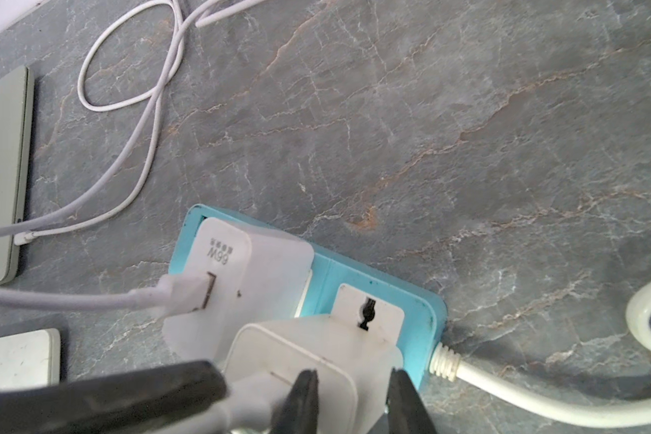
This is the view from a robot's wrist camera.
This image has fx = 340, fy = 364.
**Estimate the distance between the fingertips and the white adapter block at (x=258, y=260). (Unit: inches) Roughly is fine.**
I'd put it at 2 in.

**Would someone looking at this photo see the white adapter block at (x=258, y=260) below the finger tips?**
No.

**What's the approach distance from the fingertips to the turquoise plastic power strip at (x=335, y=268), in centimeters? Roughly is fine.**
6 cm in the pointing direction.

